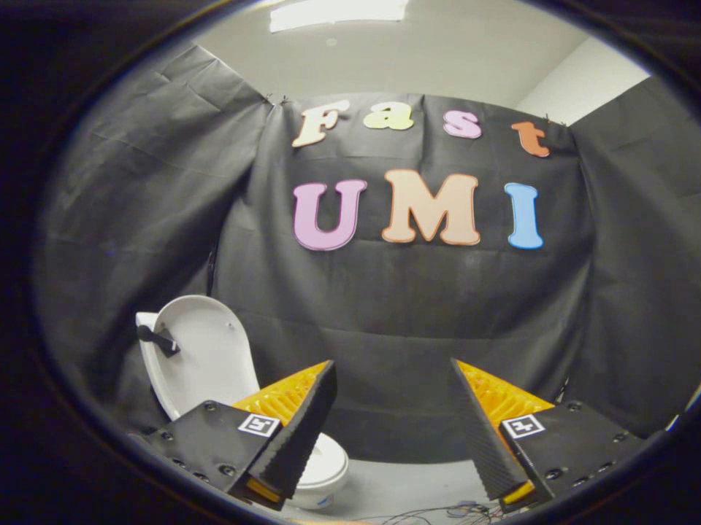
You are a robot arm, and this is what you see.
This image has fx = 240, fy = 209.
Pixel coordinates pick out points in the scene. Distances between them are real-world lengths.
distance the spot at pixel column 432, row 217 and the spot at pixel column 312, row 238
about 42.6 cm

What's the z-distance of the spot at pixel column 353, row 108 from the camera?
about 91.0 cm

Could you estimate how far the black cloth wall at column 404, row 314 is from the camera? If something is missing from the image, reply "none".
about 74.5 cm

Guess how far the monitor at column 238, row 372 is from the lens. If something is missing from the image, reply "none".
none

